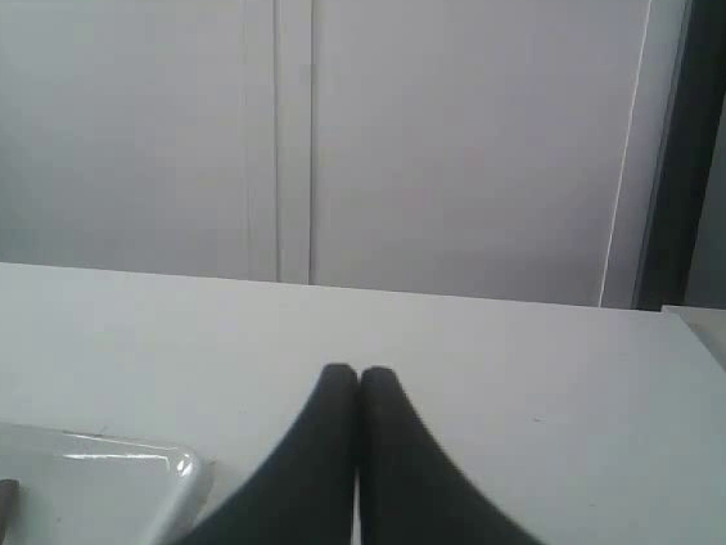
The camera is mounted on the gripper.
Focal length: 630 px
Prompt: Are the camera and the surface at (591, 435) separated by more than 200 mm?
1. Yes
2. No
Response: 1. Yes

Prompt: Estimate depth: the surface at (379, 126).
1. 645 mm
2. 2538 mm
3. 1607 mm
4. 1018 mm
Response: 4. 1018 mm

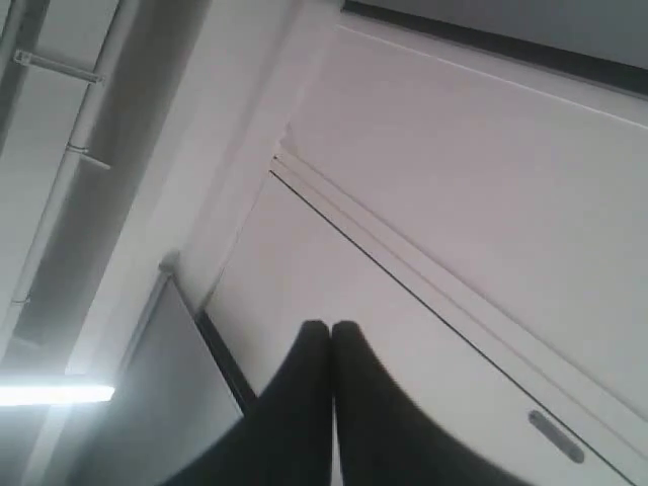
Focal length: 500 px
Prompt: Are the camera and the surface at (152, 257) separated by more than 1000 mm?
1. No
2. Yes
Response: 2. Yes

Prompt: Estimate depth: the surface at (595, 224).
1. 1733 mm
2. 1061 mm
Response: 2. 1061 mm

